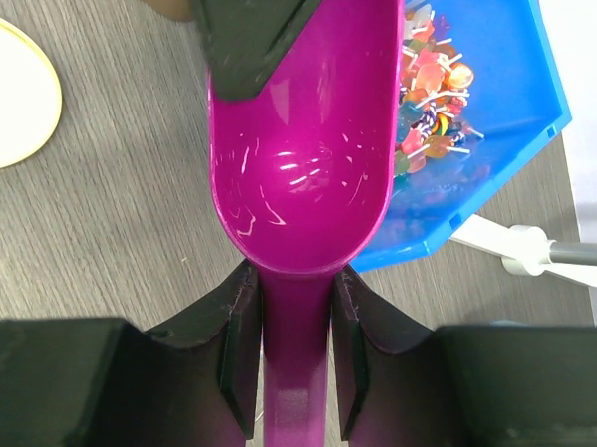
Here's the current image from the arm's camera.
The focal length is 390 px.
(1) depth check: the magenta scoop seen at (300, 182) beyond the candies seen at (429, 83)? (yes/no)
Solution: No.
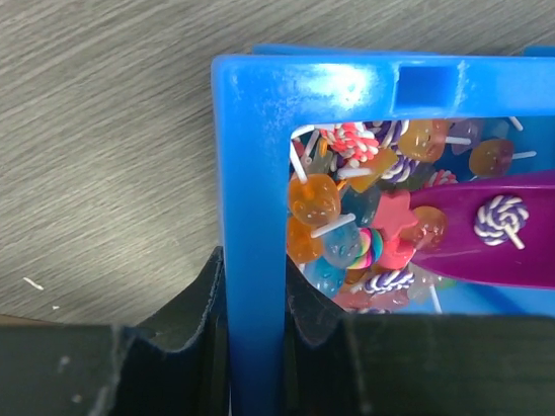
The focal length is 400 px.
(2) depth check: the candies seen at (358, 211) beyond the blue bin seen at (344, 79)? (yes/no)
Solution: Yes.
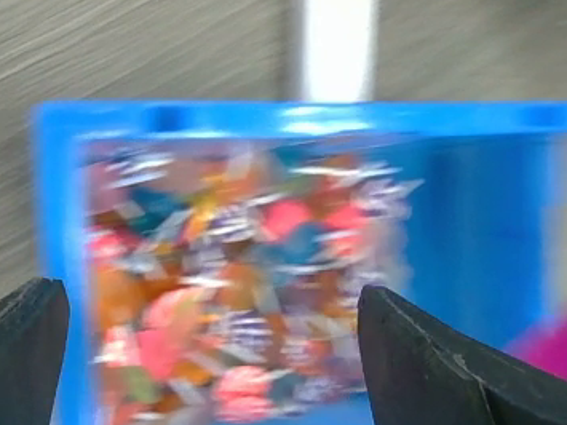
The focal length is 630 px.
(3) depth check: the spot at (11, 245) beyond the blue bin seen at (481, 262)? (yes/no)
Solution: No.
